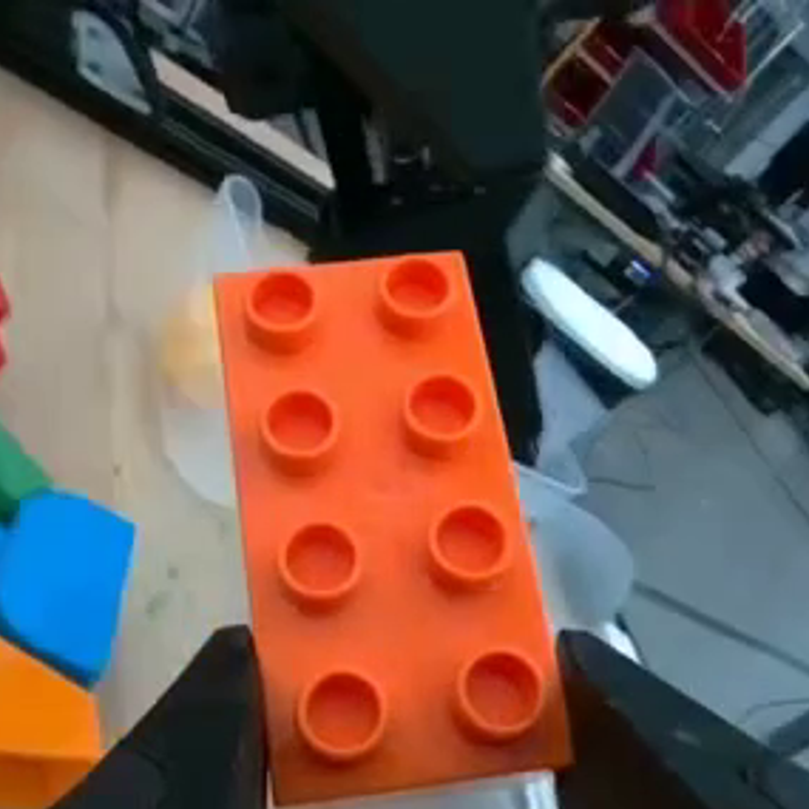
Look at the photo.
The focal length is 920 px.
1. Give me the longest visible dimension of the orange brick located at (x=401, y=620).
(A) 0.064 m (B) 0.141 m (C) 0.029 m
A
2. With the gripper opened to 0.02 m, will the orange brick located at (x=401, y=620) fit between the fingers?
(A) No (B) Yes
A
